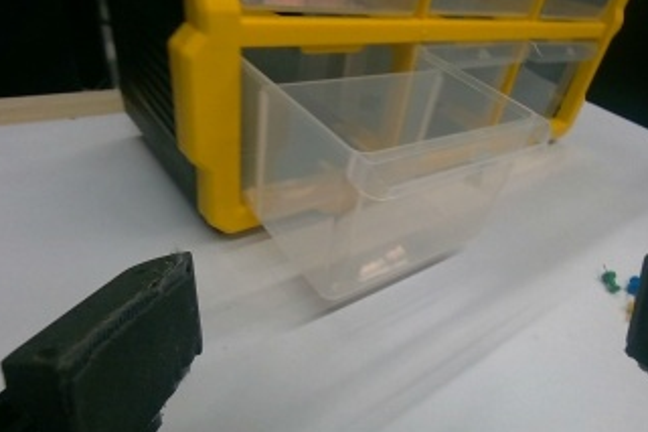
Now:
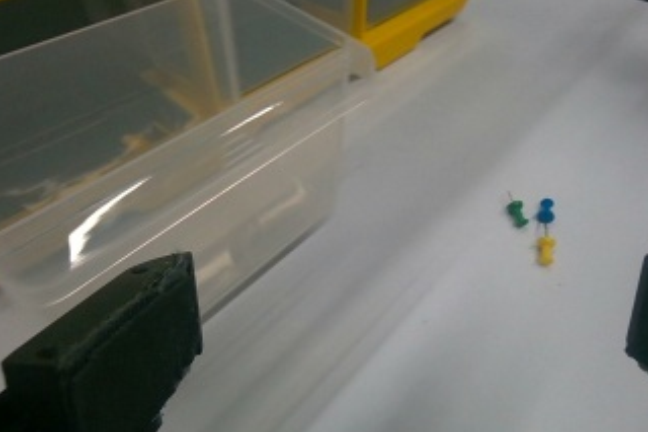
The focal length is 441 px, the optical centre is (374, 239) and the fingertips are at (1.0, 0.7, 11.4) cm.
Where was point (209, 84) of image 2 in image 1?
[393, 135]
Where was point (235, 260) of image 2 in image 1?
[406, 254]
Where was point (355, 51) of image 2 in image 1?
[537, 123]
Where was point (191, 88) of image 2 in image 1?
[372, 138]
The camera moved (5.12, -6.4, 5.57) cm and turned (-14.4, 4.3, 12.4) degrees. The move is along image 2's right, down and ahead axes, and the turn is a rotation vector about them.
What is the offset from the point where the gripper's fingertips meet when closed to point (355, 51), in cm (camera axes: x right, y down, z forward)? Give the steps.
Same point in image 1: (537, 123)
Lens distortion: small
Corrected for the turn = (537, 123) rotated by (14.4, -4.3, -12.4) degrees = (473, -35)
Parallax in x = 473 − 355 = 118 px
Pixels from centre = 473 − 374 = 99 px
Depth = (focal length × move right − pixels from centre × move ahead) / parallax = (441 × 5.12 − 99 × 5.57) / 118 = (2257.92 − 551.43) / 118 = 1706.49 / 118 = 14.5 cm
Right of the camera = (x − centre x) × depth / focal length = (355 − 374) × 14.5 / 441 = -0.6 cm
Down from the camera = (y − centre y) × depth / focal length = (51 − 239) × 14.5 / 441 = -6.2 cm
From the fingertips = (right, down, depth) − fingertips = (-0.6, -6.2, 14.5) − (1.0, 0.7, 11.4) = (-1.6, -6.9, 3.1) cm
Between the fingers? no
